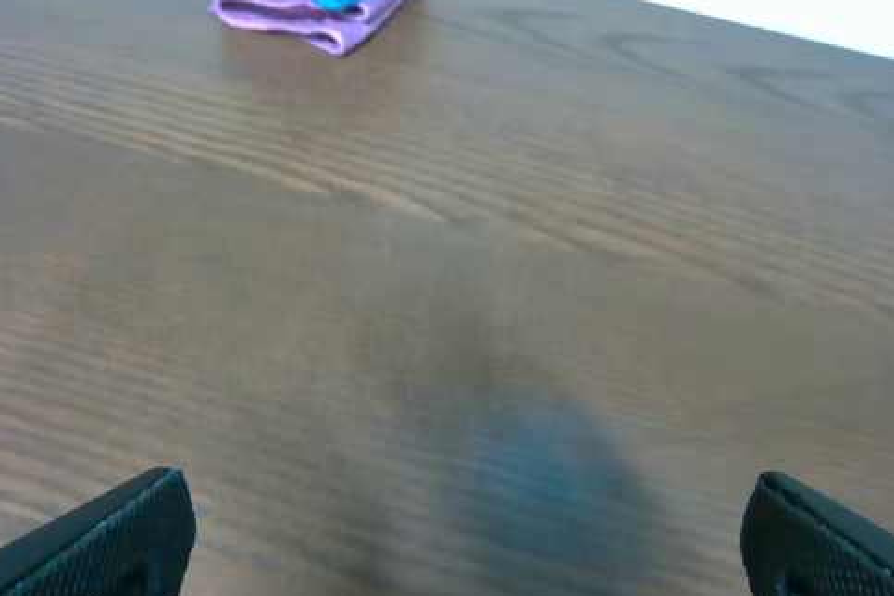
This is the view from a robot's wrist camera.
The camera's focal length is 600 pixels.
Q1. what sideways move puts the gripper in line with the purple cloth at 256,4?
A1. left by 0.141 meters

Q2. Measured only along the gripper's pointing direction, how far away from the fingertips is the purple cloth at 256,4?
A2. 0.378 meters

